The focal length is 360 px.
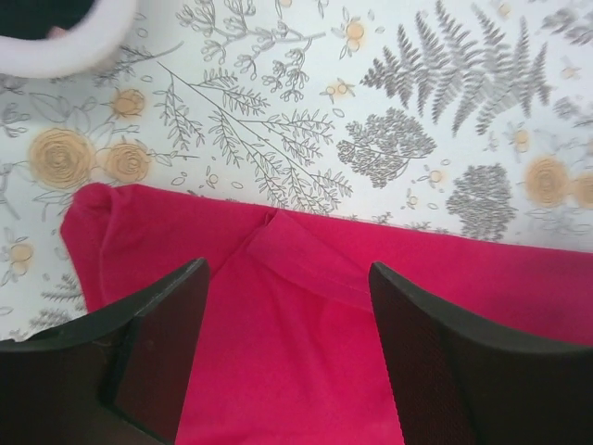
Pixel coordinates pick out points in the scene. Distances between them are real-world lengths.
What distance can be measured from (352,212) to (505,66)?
0.17 meters

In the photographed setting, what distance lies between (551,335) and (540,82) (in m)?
0.20

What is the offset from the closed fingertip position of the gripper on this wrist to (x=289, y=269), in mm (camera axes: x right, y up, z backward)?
(2, -12, -101)

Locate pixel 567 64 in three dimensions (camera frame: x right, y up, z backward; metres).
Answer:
(0.225, 0.130, -0.290)

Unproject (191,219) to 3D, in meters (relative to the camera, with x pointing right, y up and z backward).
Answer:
(-0.064, 0.004, -0.239)

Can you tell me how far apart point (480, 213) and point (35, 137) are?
31.8cm

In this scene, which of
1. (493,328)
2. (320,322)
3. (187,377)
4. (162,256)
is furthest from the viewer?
(320,322)

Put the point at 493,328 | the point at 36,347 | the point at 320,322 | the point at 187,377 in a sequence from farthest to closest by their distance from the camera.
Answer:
the point at 320,322 > the point at 187,377 > the point at 493,328 > the point at 36,347

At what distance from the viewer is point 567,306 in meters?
0.29

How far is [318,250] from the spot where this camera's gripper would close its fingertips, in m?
0.11

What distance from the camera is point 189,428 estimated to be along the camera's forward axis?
0.765 ft

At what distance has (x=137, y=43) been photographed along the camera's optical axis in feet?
0.78

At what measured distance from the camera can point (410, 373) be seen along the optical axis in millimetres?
97

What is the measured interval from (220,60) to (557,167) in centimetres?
27.5

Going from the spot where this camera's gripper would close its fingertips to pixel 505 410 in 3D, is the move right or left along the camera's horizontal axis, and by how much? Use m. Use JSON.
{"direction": "right", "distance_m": 0.036}

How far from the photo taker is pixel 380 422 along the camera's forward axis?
0.845 feet

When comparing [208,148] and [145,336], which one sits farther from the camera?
[208,148]

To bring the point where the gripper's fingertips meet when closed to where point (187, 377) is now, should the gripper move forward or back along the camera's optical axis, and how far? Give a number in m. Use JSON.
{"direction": "back", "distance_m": 0.026}

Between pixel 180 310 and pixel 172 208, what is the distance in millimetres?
135

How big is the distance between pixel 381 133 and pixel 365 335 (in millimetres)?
147

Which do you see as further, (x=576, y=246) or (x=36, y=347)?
(x=576, y=246)

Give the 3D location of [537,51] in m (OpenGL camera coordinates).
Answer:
(0.198, 0.139, -0.285)

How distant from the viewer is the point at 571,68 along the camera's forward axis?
0.29 meters

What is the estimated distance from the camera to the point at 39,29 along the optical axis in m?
0.18

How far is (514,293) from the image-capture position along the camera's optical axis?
28.1 centimetres

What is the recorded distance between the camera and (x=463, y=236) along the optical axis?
0.911ft

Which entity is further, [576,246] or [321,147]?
[576,246]
